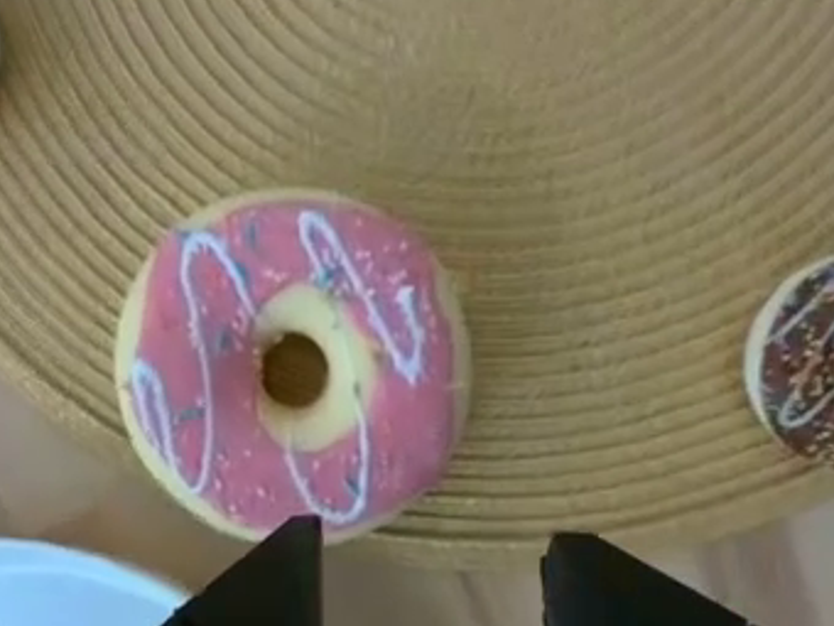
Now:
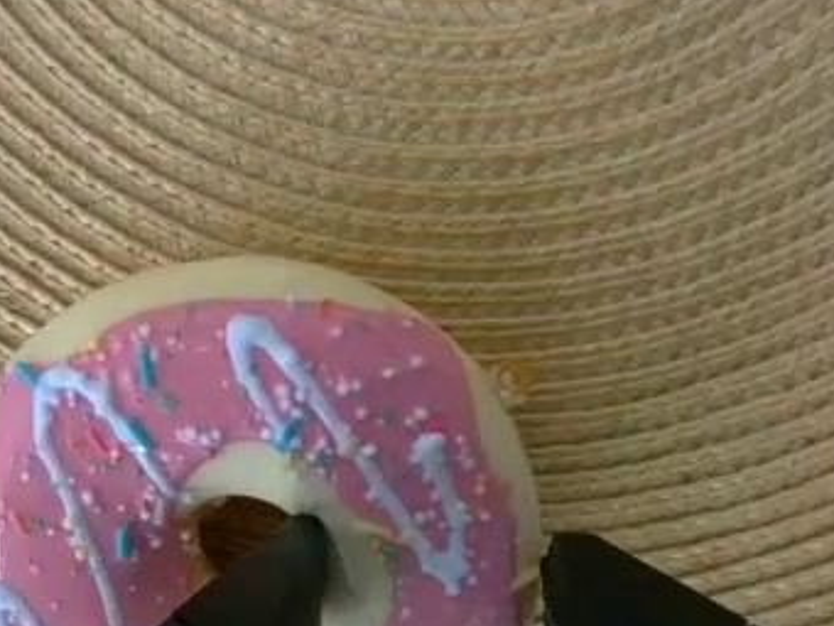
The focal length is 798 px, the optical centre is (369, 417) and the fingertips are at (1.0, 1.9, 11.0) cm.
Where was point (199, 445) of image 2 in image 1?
[274, 281]
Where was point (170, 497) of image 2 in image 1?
[252, 315]
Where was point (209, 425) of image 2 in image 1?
[282, 269]
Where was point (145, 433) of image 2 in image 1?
[244, 272]
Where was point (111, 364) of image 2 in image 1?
[231, 231]
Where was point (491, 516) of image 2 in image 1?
[438, 341]
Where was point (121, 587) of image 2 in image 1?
[214, 369]
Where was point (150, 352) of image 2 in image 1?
[254, 225]
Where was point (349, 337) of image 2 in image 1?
[367, 227]
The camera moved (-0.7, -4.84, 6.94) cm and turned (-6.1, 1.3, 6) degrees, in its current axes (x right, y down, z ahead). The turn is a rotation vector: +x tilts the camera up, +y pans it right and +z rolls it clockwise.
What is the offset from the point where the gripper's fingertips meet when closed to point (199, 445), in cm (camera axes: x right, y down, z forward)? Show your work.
Match in image 1: (274, 281)
Lens distortion: small
With the camera's turn undone = (274, 281) rotated by (6.1, -1.3, -6) degrees = (235, 203)
Parallax in y = 203 - 445 = -242 px
Pixels from centre = 203 - 417 = -214 px
Depth = (focal length · move down - pixels from centre · move ahead) / parallax = (798 · (-4.84) - (-214) · 6.94) / (-242) = (-3862.32 - (-1485.16)) / (-242) = -2377.16 / (-242) = 9.8 cm
Right of the camera = (x - centre x) · depth / focal length = (199 - 369) · 9.8 / 798 = -2.1 cm
Down from the camera = (y - centre y) · depth / focal length = (445 - 417) · 9.8 / 798 = 0.3 cm
From the fingertips = (right, down, depth) - fingertips = (-2.1, 0.3, 9.8) - (1.0, 1.9, 11.0) = (-3.1, -1.6, -1.2) cm
If I closed now, would that point be between the fingertips? no
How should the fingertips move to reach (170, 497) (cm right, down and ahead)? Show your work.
Match in image 1: (252, 315)
Lens distortion: small
With the camera's turn undone = (252, 315) rotated by (6.1, -1.3, -6) degrees = (216, 241)
Parallax in y = 241 - 497 = -256 px
Pixels from centre = 241 - 417 = -176 px
Depth = (focal length · move down - pixels from centre · move ahead) / parallax = (798 · (-4.84) - (-176) · 6.94) / (-256) = (-3862.32 - (-1221.44)) / (-256) = -2640.88 / (-256) = 10.3 cm
Right of the camera = (x - centre x) · depth / focal length = (170 - 369) · 10.3 / 798 = -2.6 cm
Down from the camera = (y - centre y) · depth / focal length = (497 - 417) · 10.3 / 798 = 1.0 cm
From the fingertips = (right, down, depth) - fingertips = (-2.6, 1.0, 10.3) - (1.0, 1.9, 11.0) = (-3.6, -0.9, -0.7) cm
If I closed now, would that point be between the fingertips? maybe
